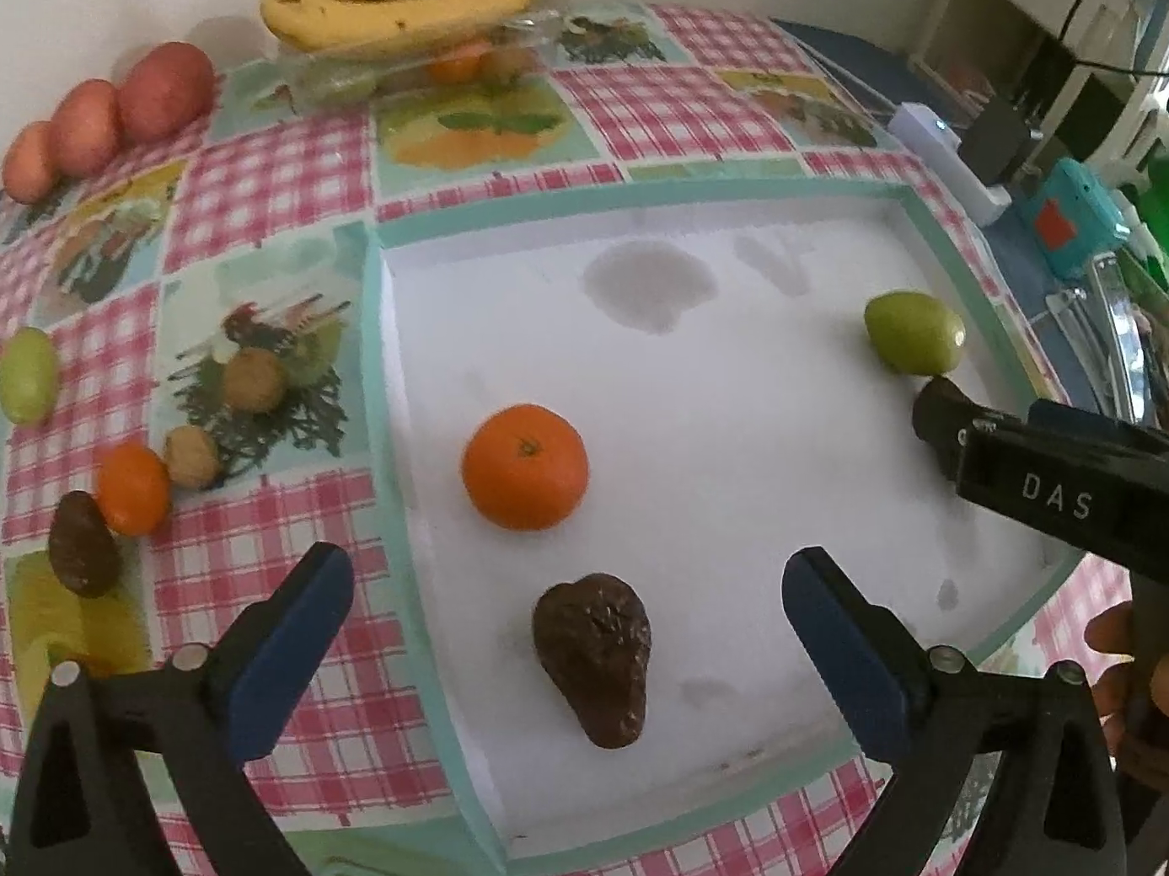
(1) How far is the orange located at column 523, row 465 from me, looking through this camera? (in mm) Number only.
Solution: 144
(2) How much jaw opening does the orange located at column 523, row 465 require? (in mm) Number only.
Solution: 37
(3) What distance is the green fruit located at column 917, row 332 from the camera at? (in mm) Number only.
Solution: 182
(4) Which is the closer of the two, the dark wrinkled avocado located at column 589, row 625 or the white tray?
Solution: dark wrinkled avocado
